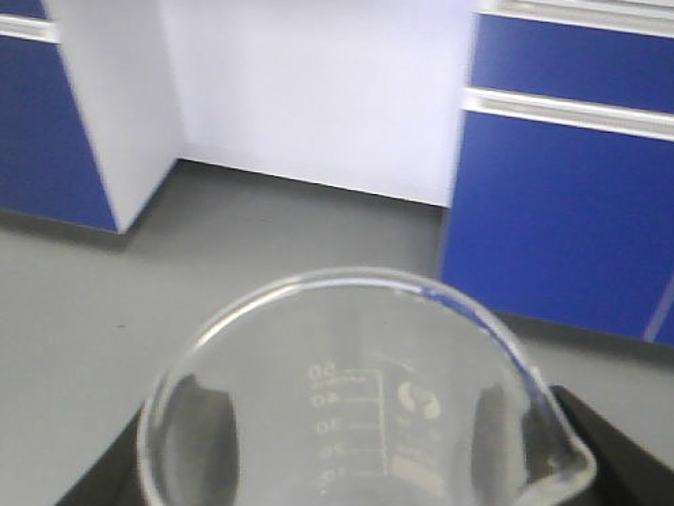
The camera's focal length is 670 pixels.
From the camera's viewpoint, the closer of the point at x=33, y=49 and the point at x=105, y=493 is the point at x=105, y=493.
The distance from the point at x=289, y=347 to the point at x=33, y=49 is 116.1 cm.
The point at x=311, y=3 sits 129.3 cm from the camera.
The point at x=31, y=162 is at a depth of 130.2 cm.
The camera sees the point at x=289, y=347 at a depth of 12.1 cm.
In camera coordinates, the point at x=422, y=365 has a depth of 12.1 cm.
